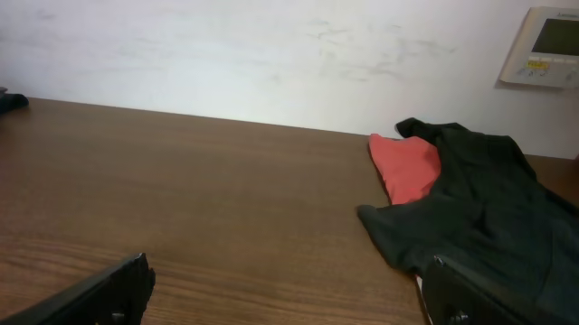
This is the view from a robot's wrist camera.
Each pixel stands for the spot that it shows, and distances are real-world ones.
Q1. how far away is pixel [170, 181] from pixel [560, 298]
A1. 43.6 centimeters

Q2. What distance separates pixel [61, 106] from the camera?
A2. 61.9 centimeters

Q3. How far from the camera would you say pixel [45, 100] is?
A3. 63.6 centimeters

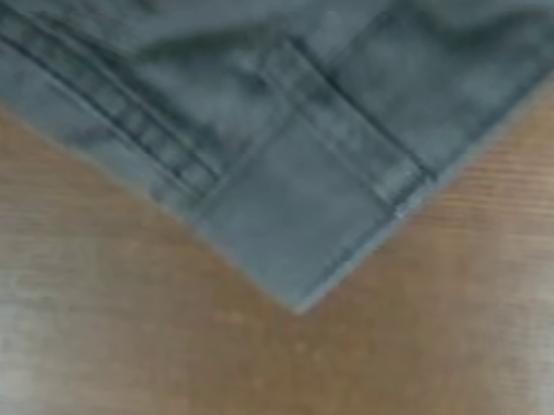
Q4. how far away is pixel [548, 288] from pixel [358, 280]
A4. 5.2 centimeters

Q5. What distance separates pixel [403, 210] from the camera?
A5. 19.9 centimeters

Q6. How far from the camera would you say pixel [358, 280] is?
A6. 20.9 centimeters

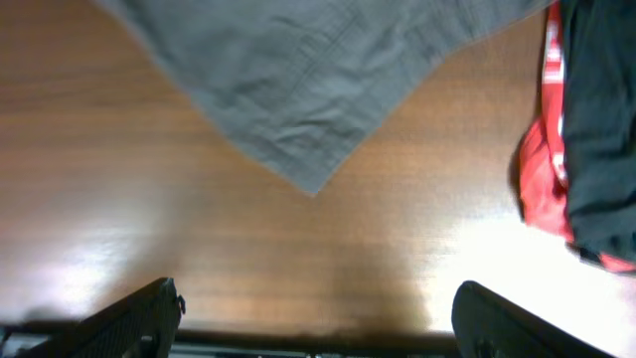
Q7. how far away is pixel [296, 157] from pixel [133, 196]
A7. 22.5 centimeters

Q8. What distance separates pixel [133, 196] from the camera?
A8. 42.2 centimeters

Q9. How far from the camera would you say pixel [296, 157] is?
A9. 38.5 centimeters

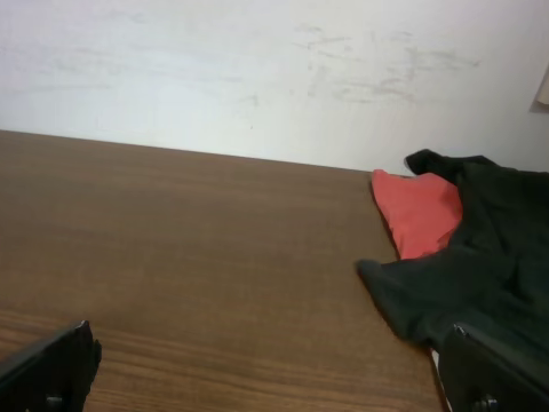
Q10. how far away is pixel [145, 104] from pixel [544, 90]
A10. 60.0 centimeters

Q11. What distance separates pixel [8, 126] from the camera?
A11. 63.3 centimeters

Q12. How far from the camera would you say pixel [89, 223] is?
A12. 42.0 centimeters

